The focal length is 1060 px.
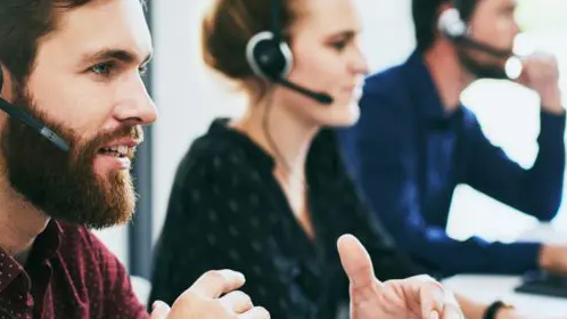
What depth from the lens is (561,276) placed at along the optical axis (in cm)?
213

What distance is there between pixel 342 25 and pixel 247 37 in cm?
17

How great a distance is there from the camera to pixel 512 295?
203cm

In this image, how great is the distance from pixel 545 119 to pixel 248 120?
1034 millimetres

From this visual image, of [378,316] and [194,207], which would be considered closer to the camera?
[378,316]

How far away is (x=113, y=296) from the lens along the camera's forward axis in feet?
3.96

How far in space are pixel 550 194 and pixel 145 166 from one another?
3.79 feet

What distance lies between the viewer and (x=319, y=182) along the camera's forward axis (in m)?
1.95

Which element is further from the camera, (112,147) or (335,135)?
(335,135)

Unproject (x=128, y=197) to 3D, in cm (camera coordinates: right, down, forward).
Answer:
(-16, 4, 108)

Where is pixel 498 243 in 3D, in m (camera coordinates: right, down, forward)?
(0.46, 0.18, 2.24)

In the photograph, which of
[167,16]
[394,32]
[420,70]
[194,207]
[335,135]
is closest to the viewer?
[194,207]

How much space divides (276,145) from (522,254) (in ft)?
2.09

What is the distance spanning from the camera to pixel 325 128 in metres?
2.01

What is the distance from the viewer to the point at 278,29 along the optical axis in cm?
188

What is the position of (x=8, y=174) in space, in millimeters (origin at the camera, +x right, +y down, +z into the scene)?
(-265, 15, 1017)

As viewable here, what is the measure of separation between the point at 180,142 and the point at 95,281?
2.01m

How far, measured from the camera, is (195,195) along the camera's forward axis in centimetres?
171

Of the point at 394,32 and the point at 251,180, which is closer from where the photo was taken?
the point at 251,180

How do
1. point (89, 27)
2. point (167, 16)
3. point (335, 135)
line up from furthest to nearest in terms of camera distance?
1. point (167, 16)
2. point (335, 135)
3. point (89, 27)

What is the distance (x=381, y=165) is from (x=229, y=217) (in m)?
0.77

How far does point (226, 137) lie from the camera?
5.77ft

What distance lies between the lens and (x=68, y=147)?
40.1 inches
